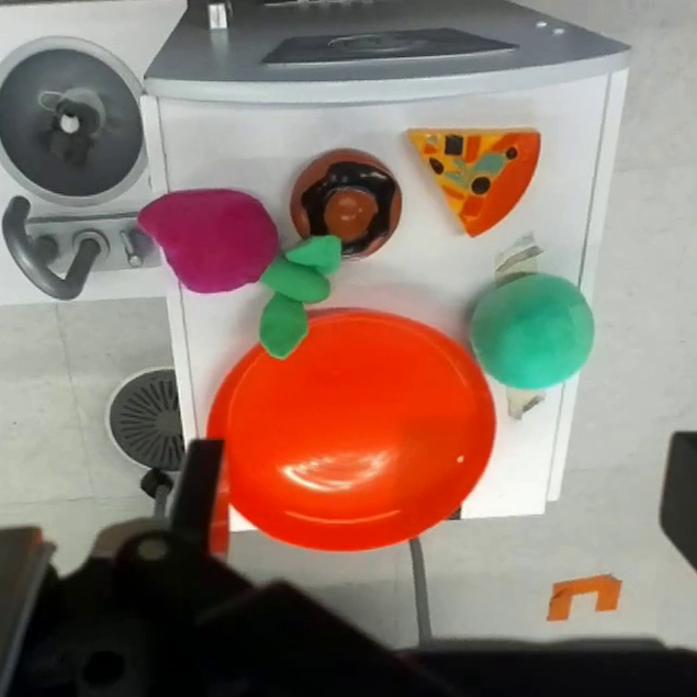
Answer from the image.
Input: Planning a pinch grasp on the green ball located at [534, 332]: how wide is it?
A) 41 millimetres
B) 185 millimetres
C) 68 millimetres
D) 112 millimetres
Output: C
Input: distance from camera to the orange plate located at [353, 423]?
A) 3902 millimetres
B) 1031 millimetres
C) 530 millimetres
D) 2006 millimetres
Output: C
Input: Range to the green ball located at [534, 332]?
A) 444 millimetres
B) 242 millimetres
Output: A
